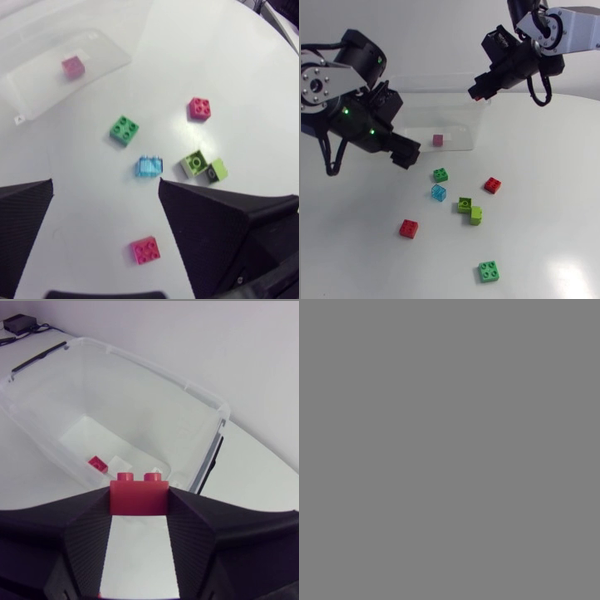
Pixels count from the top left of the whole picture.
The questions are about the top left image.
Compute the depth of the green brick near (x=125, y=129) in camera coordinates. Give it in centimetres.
about 26.8 cm
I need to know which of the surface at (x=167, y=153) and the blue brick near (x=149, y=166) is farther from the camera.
the surface at (x=167, y=153)
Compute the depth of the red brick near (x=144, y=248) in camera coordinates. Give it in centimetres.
about 22.4 cm
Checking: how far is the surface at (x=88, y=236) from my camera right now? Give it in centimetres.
about 23.1 cm
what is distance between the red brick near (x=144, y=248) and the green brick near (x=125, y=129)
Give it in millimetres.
about 168 mm
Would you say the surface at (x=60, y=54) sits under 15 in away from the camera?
yes
